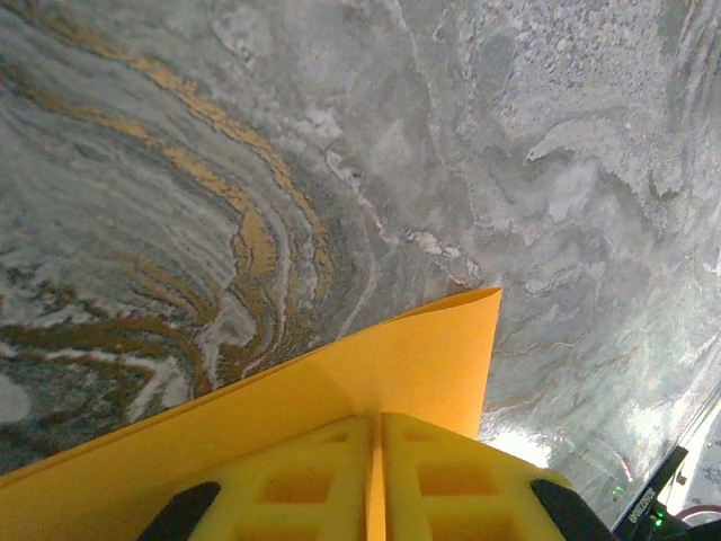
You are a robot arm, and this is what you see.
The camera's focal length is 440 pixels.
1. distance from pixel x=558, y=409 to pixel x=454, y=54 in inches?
5.5
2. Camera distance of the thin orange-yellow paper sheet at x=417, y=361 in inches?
3.7
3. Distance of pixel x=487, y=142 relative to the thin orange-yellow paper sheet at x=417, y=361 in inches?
1.9
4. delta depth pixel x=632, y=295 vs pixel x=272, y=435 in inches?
4.2
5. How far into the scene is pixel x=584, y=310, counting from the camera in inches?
5.9
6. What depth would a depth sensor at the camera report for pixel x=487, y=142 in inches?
3.5
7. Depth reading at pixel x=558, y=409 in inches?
6.6
